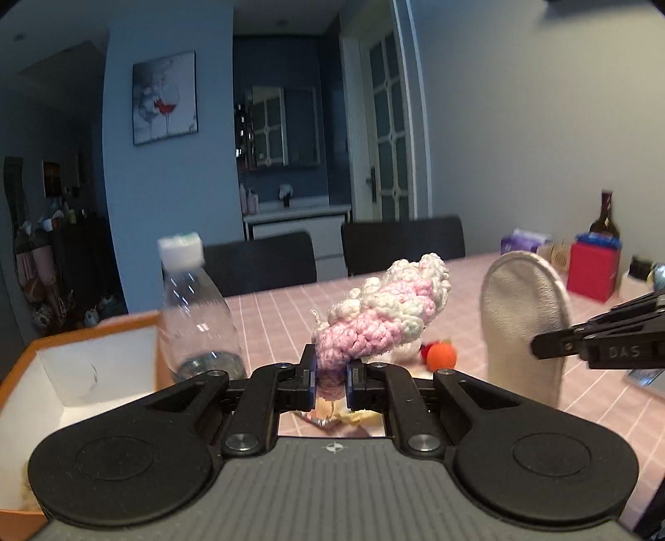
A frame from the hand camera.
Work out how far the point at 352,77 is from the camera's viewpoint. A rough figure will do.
That's 190 centimeters.
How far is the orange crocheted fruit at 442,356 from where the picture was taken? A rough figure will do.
38 centimeters.
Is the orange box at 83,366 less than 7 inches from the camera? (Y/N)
N.
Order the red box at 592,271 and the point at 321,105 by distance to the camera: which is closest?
the red box at 592,271
